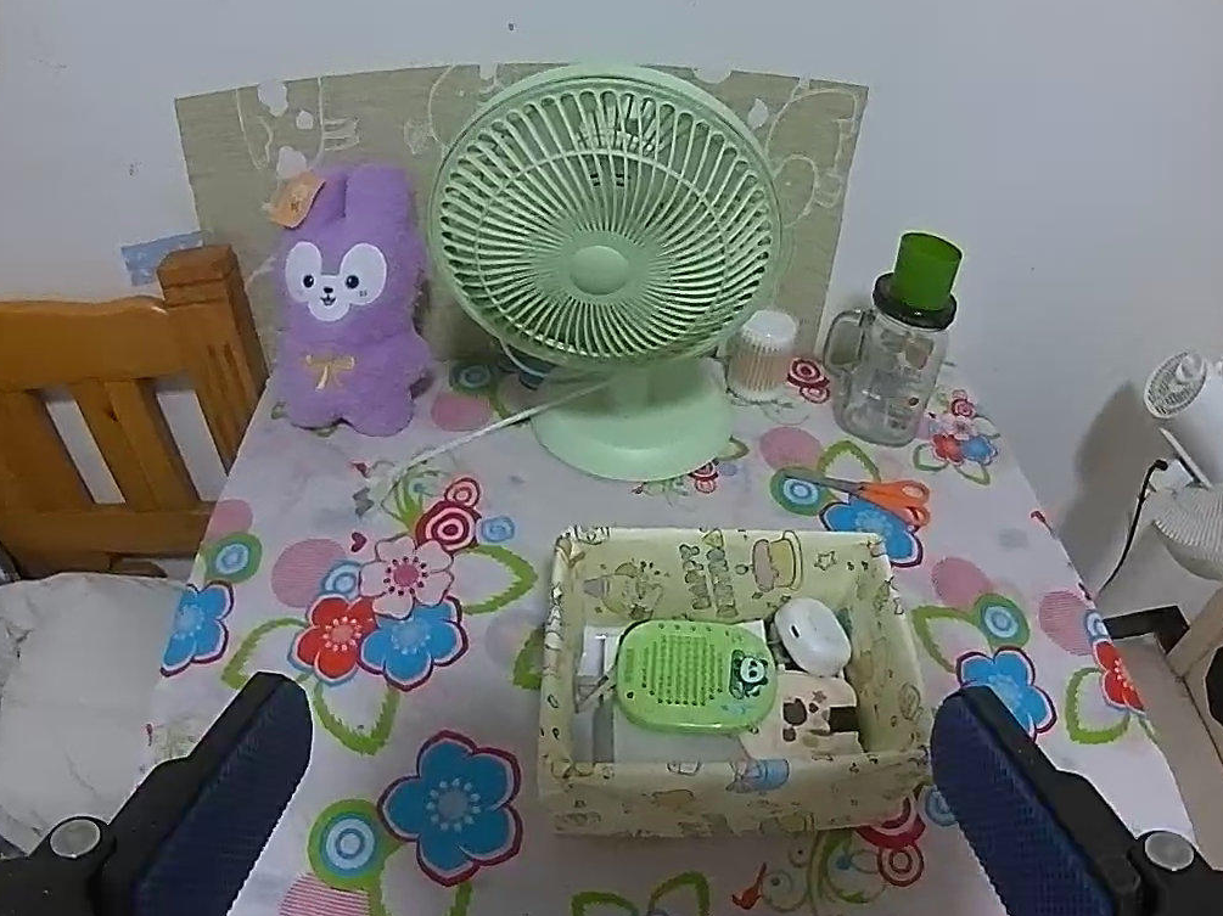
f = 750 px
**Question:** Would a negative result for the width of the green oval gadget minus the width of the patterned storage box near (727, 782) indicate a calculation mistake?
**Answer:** no

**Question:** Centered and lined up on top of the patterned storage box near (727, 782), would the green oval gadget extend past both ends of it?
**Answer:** no

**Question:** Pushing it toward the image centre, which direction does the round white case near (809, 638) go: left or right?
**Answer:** left

